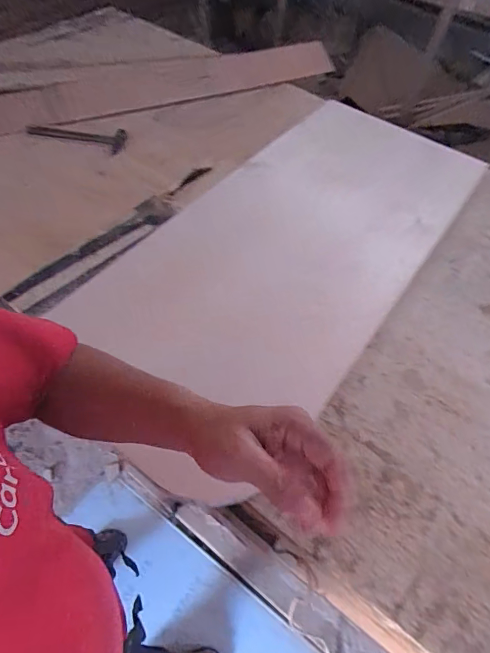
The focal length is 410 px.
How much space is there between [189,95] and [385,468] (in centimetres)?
118.4

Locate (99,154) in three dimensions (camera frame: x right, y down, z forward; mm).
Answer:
(-389, -462, 1084)

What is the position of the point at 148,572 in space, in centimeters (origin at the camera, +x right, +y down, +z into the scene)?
(-29.4, 74.8, 123.3)

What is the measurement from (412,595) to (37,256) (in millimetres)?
1127

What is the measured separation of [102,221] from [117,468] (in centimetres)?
82.4

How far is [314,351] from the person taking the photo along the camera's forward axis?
85.3 cm

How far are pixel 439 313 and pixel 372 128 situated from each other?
21.57 inches

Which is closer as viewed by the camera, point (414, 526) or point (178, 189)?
point (414, 526)

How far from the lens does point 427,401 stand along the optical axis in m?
0.776

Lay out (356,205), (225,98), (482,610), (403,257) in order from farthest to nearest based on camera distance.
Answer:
(225,98)
(356,205)
(403,257)
(482,610)

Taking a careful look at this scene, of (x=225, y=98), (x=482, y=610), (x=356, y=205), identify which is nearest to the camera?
(x=482, y=610)

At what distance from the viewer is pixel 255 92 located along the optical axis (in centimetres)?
128.5

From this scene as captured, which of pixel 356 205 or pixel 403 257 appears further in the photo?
pixel 356 205

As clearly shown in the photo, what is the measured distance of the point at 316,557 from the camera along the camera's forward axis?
628 millimetres

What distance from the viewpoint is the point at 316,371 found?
2.764 feet

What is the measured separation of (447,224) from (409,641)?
2.815ft

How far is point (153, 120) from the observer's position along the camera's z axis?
120.5 cm

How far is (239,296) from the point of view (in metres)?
0.929

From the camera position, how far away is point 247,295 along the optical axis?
0.925 m

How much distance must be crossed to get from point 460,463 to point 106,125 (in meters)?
1.217

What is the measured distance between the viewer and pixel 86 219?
111.4cm

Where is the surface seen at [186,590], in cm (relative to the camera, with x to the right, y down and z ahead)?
(-17.8, 80.0, 122.8)

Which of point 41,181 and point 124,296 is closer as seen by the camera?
point 124,296
